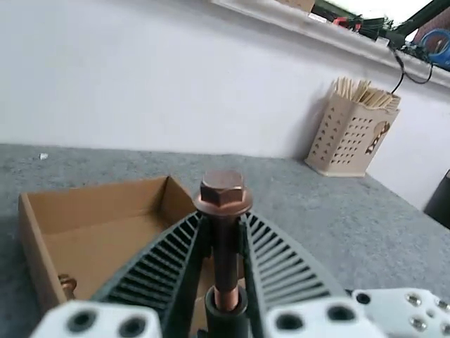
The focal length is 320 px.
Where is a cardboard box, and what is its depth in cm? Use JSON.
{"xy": [81, 232], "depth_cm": 31.2}
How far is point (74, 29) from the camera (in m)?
0.378
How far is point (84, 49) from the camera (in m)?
0.394
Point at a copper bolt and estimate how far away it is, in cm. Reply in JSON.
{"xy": [223, 198], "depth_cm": 11.2}
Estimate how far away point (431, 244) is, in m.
0.532
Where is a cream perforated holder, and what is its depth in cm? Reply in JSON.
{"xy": [360, 114], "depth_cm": 60.4}
